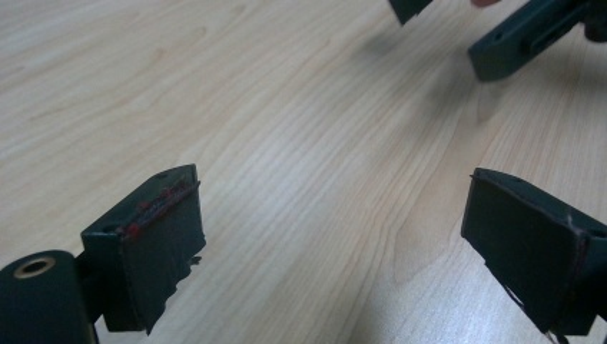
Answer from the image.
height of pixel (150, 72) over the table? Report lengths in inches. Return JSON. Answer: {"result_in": 0.0}
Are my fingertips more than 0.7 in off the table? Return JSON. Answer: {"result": true}
